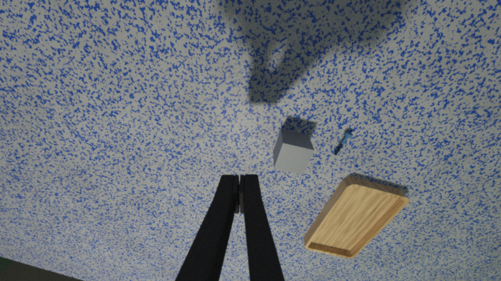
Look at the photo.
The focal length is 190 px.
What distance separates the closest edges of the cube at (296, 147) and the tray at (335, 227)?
2.2 in

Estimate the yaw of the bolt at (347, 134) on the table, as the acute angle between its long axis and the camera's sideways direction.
72 deg

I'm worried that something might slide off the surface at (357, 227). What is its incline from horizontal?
0 deg

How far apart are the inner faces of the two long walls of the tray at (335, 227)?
2.5 in

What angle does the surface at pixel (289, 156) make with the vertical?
90 deg

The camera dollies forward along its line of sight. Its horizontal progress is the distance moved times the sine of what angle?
30 deg

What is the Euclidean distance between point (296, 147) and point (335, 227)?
5.8 in

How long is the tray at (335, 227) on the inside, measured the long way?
4.4 in

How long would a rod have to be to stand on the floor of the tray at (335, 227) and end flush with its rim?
0.3 in

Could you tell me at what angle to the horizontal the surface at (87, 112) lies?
0 deg

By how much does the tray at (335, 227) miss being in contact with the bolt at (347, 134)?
1.4 in

